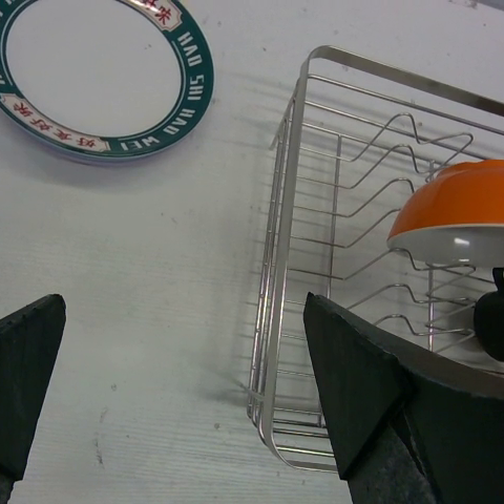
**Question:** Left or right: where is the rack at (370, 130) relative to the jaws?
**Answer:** For the rack at (370, 130), it's right.

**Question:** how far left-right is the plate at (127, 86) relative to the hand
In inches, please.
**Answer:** That's 2.2 inches left.

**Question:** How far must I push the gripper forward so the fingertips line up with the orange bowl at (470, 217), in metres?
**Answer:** 0.104 metres ahead.

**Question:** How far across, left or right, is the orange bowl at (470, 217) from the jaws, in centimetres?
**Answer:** Around 17.6 centimetres right.

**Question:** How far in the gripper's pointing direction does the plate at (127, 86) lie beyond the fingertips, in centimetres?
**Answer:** 27.2 centimetres more.

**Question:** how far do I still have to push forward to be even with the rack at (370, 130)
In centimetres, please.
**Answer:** That'd be 31.9 centimetres.

